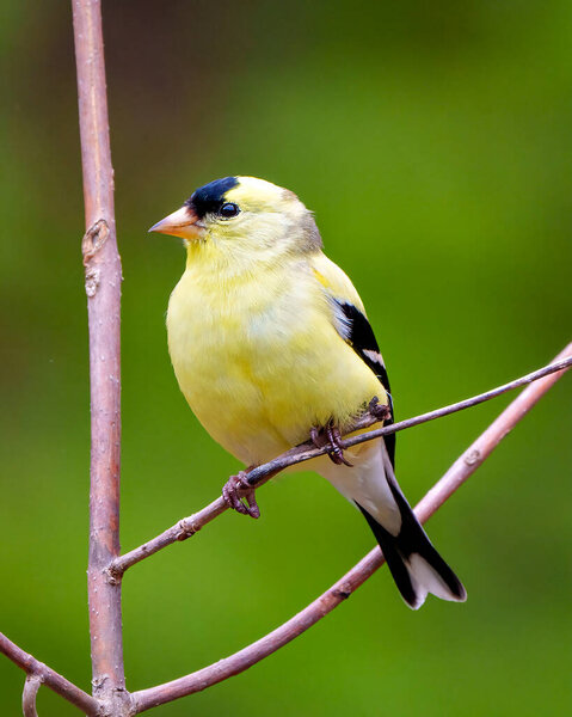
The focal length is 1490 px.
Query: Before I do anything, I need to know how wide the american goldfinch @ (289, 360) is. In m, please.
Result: Just about 0.045 metres.
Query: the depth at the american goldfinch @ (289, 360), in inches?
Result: 13.2 inches or so.
